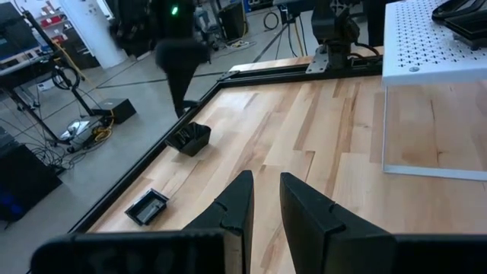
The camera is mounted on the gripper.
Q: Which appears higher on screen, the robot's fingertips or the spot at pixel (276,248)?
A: the robot's fingertips
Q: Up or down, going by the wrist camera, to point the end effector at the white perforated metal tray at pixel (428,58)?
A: up
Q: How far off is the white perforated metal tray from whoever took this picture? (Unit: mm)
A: 279
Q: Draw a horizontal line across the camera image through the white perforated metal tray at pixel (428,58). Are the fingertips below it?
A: yes
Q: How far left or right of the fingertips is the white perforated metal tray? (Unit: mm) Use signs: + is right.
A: 199
